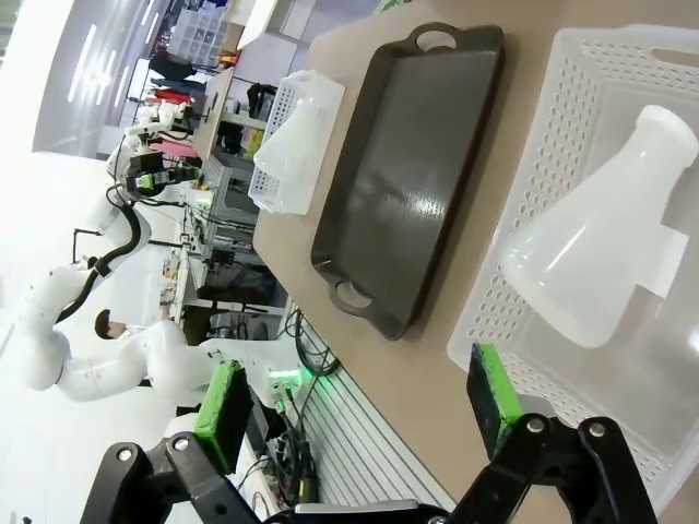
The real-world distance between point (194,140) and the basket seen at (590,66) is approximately 3.20 m.
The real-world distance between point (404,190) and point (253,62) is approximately 5.95 m.
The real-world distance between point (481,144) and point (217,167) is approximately 2.32 m.
